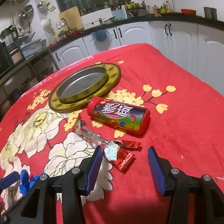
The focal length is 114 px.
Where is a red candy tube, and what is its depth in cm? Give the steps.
Position in the image: (119, 115)
Opposite edges: (114, 126), (123, 102)
Span in pixels = sqrt((123 - 114)**2 + (126 - 102)**2) = 26 px
Actual span ~ 3.3 cm
Distance = focal length * actual span / span in pixels = 114 * 3.3 / 26 = 14.5 cm
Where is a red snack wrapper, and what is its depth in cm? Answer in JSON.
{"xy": [120, 155], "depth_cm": 11.9}
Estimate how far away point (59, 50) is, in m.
1.016
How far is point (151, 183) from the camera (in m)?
0.103
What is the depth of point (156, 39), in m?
1.042
